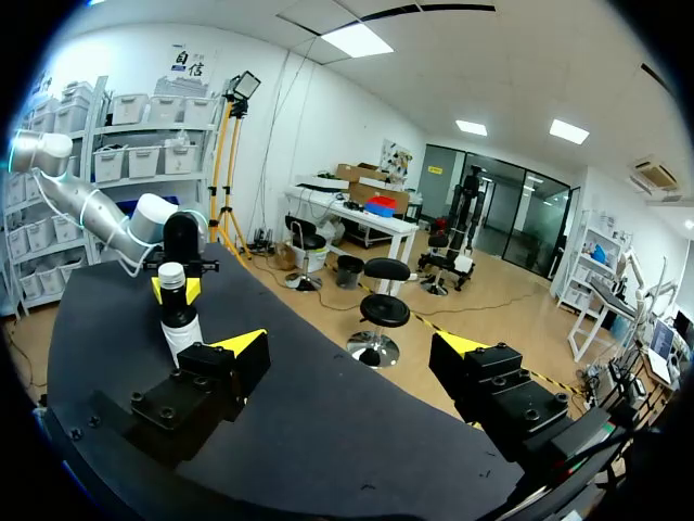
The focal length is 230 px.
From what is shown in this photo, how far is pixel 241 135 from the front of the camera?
1.926m

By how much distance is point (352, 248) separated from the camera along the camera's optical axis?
3.232m

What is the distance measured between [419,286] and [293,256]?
1.425 m

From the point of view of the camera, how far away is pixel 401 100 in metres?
3.043

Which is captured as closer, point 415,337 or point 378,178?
point 415,337

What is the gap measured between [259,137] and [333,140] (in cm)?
112.9

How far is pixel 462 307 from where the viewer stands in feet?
7.186

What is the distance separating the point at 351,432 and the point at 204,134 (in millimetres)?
2388

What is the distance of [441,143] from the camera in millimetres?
4550

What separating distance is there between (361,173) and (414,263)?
1.480 meters

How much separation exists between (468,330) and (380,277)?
1.098 m

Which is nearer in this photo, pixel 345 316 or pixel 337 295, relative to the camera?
pixel 345 316

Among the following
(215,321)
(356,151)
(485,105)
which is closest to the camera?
(215,321)

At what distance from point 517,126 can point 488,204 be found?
2.124 metres

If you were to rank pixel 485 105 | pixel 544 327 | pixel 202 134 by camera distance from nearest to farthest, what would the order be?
pixel 202 134 < pixel 544 327 < pixel 485 105

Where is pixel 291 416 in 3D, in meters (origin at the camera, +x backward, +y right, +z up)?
(-0.278, -0.094, -0.234)

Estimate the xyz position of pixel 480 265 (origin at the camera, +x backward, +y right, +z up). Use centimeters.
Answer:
(-359.5, 225.2, -7.7)

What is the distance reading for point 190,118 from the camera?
117.5 cm

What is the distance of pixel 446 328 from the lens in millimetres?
1821

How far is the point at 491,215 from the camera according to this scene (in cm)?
421.3

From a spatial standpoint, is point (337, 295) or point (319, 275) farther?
point (319, 275)

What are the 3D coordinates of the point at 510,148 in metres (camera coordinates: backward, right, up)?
(-3.319, 3.096, 2.226)

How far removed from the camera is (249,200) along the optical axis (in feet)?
7.647
